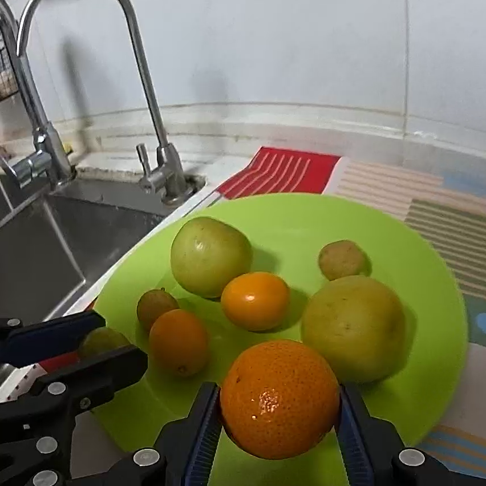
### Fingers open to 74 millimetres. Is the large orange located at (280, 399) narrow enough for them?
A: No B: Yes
B

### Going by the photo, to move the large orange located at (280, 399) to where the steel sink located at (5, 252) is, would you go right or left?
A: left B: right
A

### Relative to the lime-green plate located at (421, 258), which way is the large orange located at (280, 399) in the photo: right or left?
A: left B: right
A

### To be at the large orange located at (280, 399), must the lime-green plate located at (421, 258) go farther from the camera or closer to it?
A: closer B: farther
A

